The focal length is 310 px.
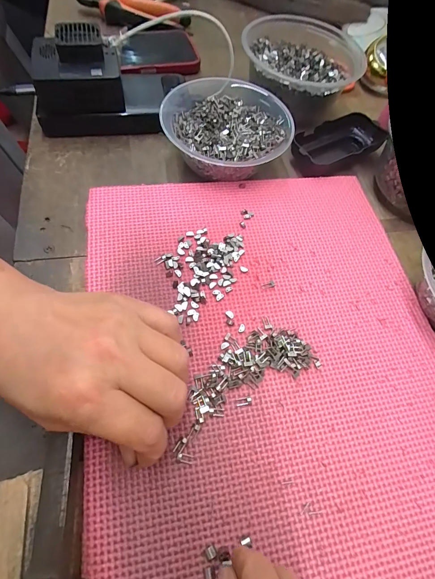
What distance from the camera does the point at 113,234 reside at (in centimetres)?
26.1

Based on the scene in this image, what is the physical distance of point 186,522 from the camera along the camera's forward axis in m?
0.180

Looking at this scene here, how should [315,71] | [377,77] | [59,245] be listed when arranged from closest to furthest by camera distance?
1. [59,245]
2. [315,71]
3. [377,77]

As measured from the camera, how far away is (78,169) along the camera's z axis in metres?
0.308

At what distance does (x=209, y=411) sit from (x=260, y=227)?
0.530ft

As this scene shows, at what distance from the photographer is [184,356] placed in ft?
0.582

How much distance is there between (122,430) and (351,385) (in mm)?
163

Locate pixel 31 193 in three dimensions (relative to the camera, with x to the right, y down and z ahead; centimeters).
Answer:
(-17.4, -9.0, 29.1)

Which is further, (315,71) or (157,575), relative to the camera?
(315,71)

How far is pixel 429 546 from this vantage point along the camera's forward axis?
0.616 ft

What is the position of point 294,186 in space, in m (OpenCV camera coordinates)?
(0.077, -0.103, 0.312)

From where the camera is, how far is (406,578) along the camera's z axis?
0.589 feet

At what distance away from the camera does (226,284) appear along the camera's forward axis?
0.818ft

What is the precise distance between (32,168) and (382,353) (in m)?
0.356

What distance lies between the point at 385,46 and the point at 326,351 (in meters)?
0.445

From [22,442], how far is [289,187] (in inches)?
11.89

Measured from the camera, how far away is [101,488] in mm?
183

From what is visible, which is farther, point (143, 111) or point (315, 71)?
point (315, 71)

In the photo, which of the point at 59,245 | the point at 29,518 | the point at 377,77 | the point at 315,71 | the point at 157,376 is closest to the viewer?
the point at 157,376

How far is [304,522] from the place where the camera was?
18.6 centimetres

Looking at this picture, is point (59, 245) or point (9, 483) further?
point (59, 245)

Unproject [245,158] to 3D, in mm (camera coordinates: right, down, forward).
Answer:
(25, -117, 278)

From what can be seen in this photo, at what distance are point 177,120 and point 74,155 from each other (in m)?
0.112
